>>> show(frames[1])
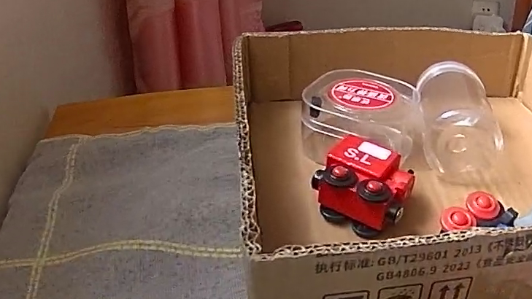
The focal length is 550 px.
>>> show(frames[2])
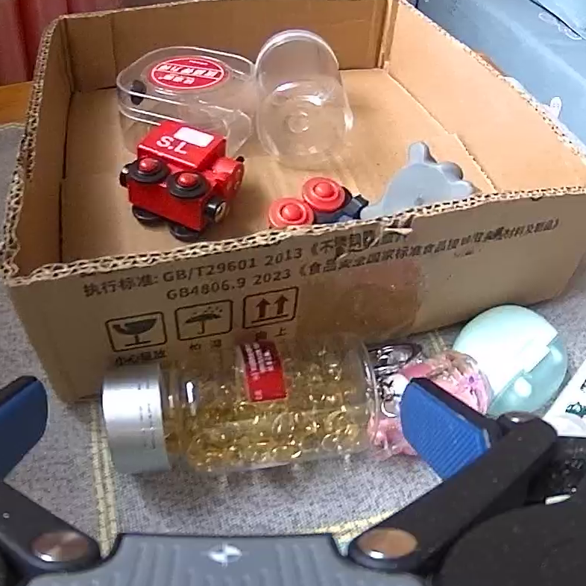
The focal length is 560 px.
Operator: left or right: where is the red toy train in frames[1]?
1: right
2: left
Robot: 1
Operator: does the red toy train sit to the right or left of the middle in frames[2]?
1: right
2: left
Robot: 2
